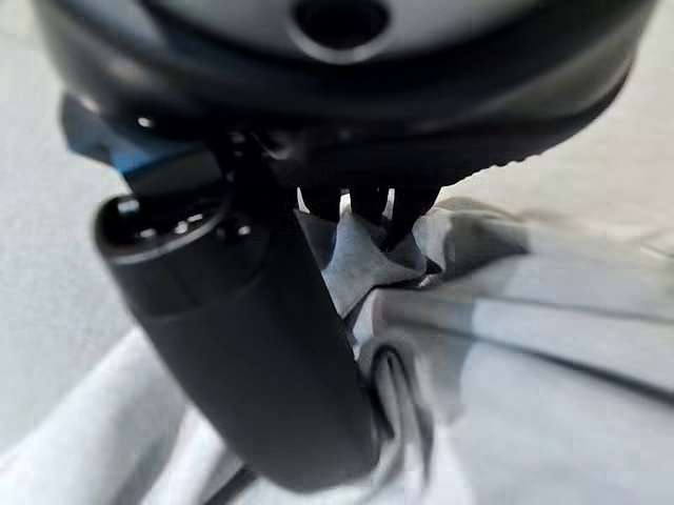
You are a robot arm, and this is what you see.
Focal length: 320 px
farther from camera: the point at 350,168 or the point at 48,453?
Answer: the point at 48,453
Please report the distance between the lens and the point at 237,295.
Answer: 6.1 centimeters
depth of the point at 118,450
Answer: 10.6 centimeters
